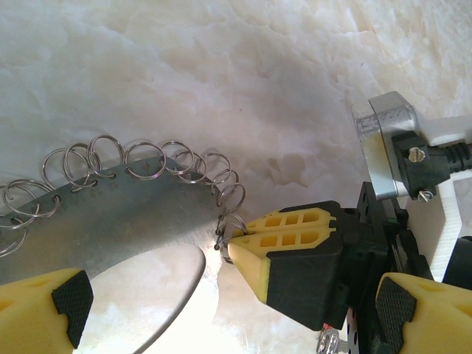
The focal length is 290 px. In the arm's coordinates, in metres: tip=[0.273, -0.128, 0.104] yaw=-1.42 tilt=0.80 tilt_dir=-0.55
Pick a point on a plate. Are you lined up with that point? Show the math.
Plate: pixel (126, 214)
Where the gripper would land if lowered vertically: (146, 253)
Gap right in the image ≈ -0.012 m
Gap up in the image ≈ 0.023 m
Image right, in the arm's axes = (cos(yaw), sin(yaw)) = (cos(-1.42), sin(-1.42)) = (0.150, -0.989)
Image up, in the arm's axes = (-sin(yaw), cos(yaw)) = (0.989, 0.150)
Move = gap right · image right + gap up · image up = -0.012 · (0.150, -0.989) + 0.023 · (0.989, 0.150) = (0.021, 0.015) m
Target = tip + move = (0.273, -0.128) + (0.021, 0.015) = (0.294, -0.113) m
Distance to move = √(0.021² + 0.015²) = 0.026 m
Lined up (within 0.02 m)? 0.026 ≥ 0.02, so no
